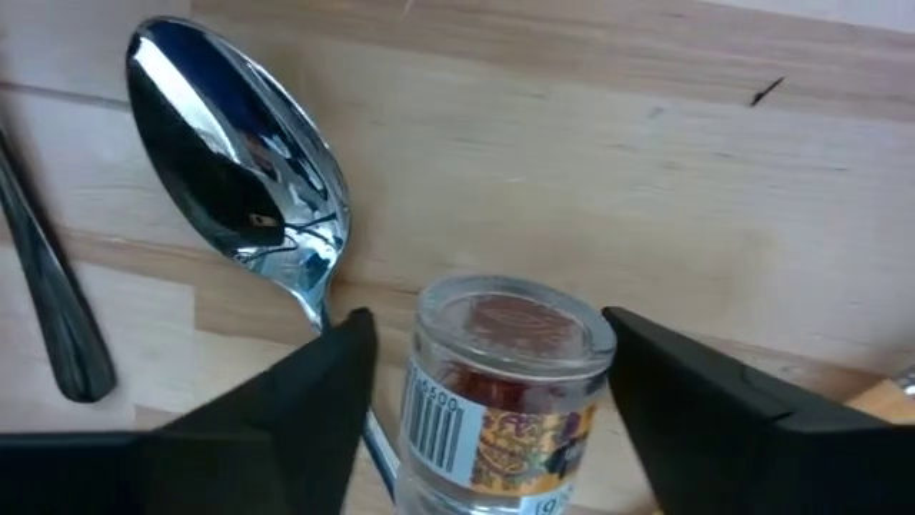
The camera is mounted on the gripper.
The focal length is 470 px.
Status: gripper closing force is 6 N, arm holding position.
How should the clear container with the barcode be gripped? Gently, by its sides
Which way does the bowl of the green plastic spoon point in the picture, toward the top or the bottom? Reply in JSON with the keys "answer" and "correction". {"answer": "toward the top", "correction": "the spoon is shiny silver metal, not green plastic"}
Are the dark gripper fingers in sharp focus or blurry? Blurry
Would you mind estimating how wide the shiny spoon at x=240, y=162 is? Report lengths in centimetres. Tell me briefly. roughly 3.6 centimeters
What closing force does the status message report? 6 N
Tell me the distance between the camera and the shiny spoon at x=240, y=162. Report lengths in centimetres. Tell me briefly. Close to 9.4 centimeters.
